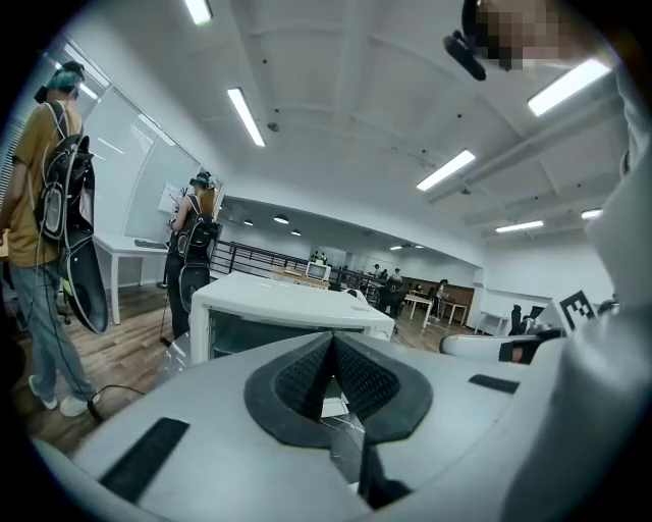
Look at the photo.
The distance from the camera to pixel (437, 138) is 6.4 feet.
Looking through the camera, pixel (465, 225) is about 12.1 feet away.
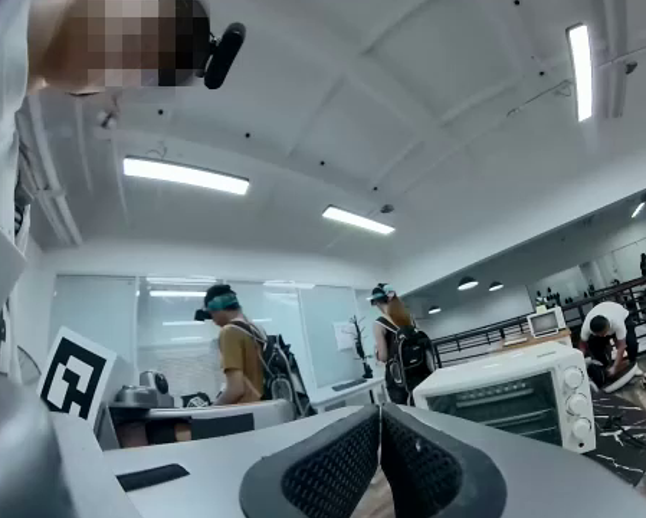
The distance from the camera to pixel (285, 328) is 10.2 feet.
Looking through the camera, pixel (468, 256) is about 10.3 feet away.
